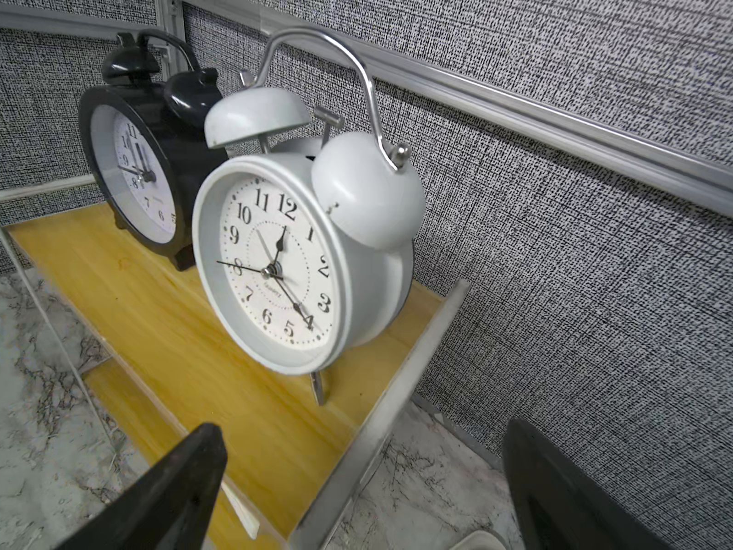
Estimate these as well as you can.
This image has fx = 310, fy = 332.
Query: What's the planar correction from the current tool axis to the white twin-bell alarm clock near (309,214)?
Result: Left 0.9 inches / up 2.1 inches.
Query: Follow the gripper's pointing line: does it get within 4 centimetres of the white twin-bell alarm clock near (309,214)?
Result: No.
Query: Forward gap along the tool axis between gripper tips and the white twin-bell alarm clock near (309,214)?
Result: Approx. 2.0 inches.
